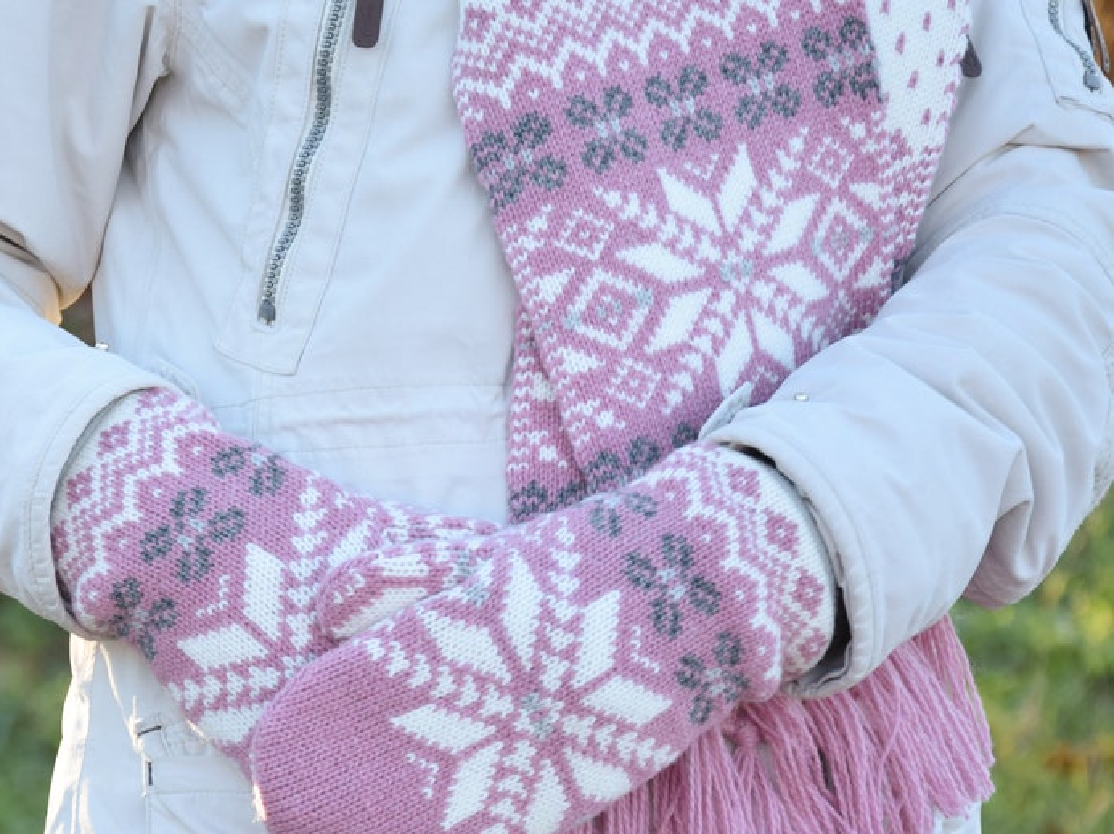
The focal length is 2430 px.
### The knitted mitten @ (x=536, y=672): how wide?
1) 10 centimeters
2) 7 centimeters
1

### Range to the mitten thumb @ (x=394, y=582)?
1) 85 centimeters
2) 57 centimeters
1

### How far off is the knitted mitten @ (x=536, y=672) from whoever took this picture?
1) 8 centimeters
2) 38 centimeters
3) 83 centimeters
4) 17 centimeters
3

